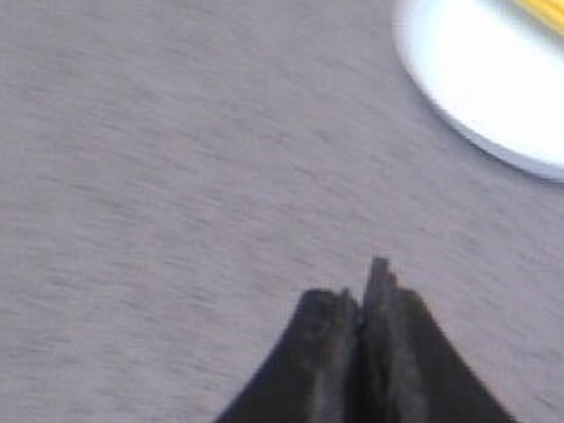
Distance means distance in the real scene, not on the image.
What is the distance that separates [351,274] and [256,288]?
0.038m

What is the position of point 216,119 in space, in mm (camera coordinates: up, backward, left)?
(44, -427, 31)

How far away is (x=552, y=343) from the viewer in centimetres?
32.4

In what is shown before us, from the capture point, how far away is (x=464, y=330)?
13.13 inches

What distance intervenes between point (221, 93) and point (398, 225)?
12.1cm

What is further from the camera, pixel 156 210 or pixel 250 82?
pixel 250 82

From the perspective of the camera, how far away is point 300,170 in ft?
1.304

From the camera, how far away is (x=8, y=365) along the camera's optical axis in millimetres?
352

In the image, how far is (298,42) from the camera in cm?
45.7

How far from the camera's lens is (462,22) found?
44.2cm

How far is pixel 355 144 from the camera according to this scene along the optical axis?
403 millimetres

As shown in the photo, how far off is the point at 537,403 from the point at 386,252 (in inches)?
3.36

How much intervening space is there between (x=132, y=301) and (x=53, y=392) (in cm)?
4.4

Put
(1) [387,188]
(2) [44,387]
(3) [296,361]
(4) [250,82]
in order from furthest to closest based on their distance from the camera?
(4) [250,82], (1) [387,188], (2) [44,387], (3) [296,361]

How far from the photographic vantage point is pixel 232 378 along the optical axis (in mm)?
335

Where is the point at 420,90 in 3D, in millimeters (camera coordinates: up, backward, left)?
(58, -421, -66)

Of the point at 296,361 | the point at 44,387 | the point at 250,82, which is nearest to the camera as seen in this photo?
the point at 296,361

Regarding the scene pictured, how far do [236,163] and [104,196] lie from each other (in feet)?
0.193

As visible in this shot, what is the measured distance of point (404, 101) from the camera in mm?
418

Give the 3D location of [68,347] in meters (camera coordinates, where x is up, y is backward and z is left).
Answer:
(-0.051, -0.354, 0.080)

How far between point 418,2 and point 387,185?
0.352 ft

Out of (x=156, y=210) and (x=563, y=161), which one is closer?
(x=563, y=161)

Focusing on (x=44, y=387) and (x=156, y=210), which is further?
(x=156, y=210)
